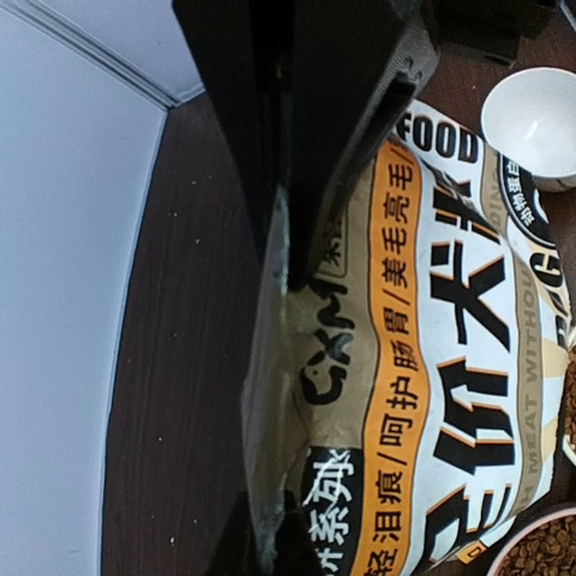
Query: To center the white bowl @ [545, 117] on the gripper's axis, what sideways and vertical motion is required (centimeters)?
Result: 25.8 centimeters right, then 12.4 centimeters up
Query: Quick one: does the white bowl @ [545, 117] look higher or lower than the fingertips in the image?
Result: higher
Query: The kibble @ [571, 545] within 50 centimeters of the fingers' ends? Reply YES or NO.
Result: YES
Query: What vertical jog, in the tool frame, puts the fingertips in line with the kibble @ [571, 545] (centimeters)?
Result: 13.8 centimeters down
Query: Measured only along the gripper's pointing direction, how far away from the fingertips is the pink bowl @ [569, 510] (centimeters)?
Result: 5.1 centimeters
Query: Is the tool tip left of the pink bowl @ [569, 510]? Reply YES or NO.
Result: YES
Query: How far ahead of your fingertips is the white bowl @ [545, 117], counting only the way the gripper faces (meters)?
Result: 0.267 meters
